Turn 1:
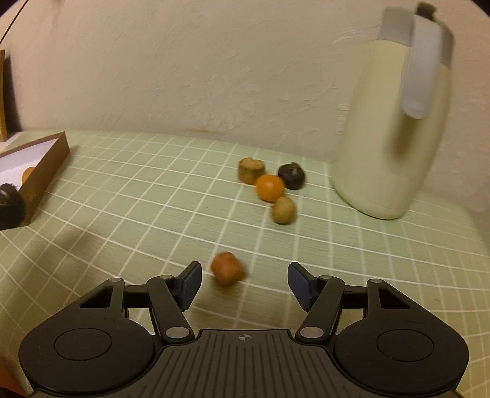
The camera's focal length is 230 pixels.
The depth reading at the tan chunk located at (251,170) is 28.2 cm.
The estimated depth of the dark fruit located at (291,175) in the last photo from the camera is 28.2 cm.
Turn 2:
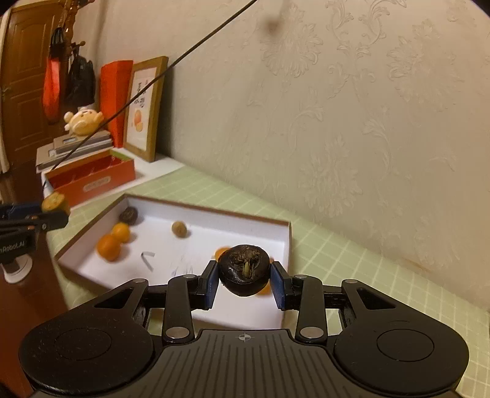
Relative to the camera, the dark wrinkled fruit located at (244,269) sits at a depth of 13.1 cm.
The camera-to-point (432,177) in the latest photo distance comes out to 28.6 cm.
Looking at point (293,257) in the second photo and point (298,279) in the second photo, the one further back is point (293,257) in the second photo.
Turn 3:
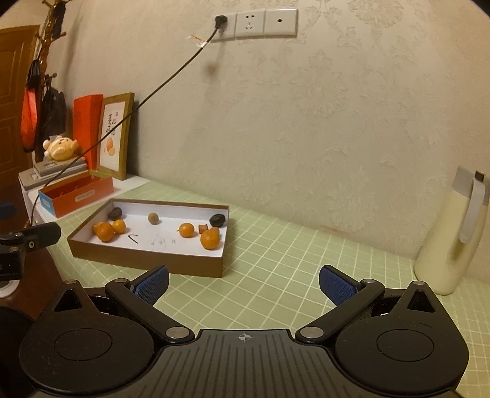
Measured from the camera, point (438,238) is 33.8 cm away.
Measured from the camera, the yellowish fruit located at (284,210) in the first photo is 23.2 cm away.
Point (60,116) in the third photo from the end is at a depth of 42.9 cm.
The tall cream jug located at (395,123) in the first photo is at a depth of 18.3 cm.
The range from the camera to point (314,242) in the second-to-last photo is 40.4 cm.
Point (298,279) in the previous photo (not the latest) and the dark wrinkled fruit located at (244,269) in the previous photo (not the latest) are 4.1 cm apart.
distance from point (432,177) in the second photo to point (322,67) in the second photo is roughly 27.4 cm
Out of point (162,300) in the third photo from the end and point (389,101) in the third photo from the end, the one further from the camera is point (389,101) in the third photo from the end.
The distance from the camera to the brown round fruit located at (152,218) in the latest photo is 52.1 cm.
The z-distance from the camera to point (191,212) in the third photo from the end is 25.0 cm.
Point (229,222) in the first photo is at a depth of 24.3 cm.
